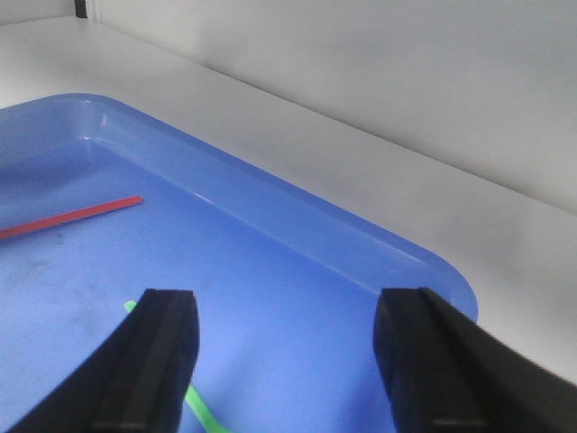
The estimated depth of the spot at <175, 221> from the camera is 0.282 m.
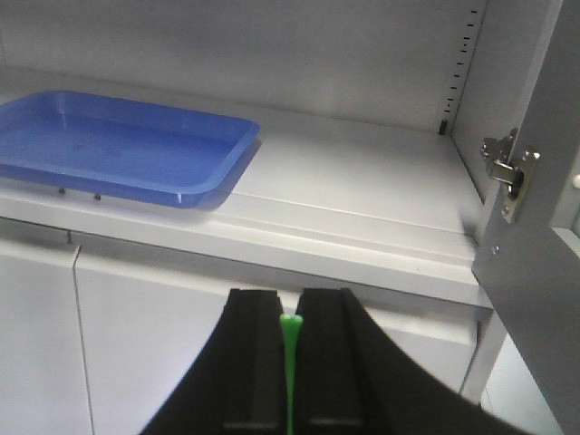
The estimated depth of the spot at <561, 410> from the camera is 0.264 m.
